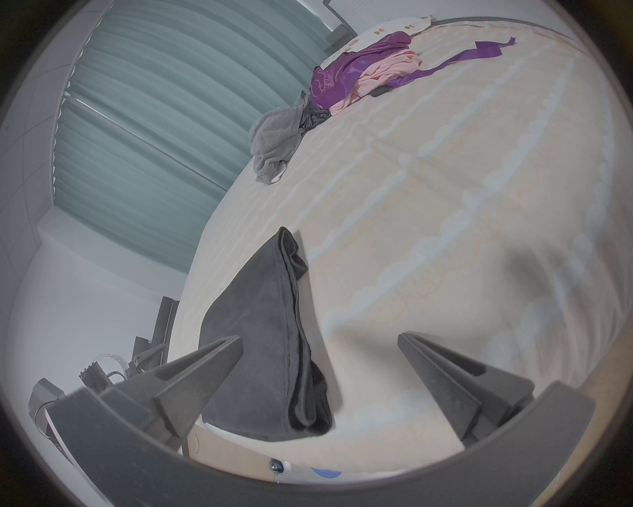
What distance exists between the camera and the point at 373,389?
88 mm

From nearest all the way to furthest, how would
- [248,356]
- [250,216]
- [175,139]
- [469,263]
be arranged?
[469,263] < [248,356] < [250,216] < [175,139]

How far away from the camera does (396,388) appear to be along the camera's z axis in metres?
0.08

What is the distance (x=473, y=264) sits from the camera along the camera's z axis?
0.255ft

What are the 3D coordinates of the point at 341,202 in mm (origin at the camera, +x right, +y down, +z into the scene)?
(28, -57, 186)

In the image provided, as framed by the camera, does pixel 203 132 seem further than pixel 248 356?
Yes

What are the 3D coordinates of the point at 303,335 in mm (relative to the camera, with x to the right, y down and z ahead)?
(-11, 68, 133)

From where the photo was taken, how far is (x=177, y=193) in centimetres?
139.4

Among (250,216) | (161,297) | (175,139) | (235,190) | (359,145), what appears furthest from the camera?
(161,297)

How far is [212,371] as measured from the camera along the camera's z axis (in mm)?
60

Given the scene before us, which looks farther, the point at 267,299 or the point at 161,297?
the point at 161,297

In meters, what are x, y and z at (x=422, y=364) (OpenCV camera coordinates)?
(0.049, 0.051, 0.062)

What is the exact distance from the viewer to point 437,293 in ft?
0.29

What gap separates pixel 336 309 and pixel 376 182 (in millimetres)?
128

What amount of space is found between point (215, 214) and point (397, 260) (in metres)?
1.40

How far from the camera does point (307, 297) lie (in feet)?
0.54

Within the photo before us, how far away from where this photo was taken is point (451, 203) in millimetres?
100

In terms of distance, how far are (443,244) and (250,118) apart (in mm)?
1632

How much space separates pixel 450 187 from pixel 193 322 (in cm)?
66.6

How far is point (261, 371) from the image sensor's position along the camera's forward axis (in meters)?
0.14

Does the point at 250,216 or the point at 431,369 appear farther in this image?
the point at 250,216

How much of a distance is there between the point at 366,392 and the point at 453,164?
0.597 feet

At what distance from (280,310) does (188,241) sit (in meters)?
2.31
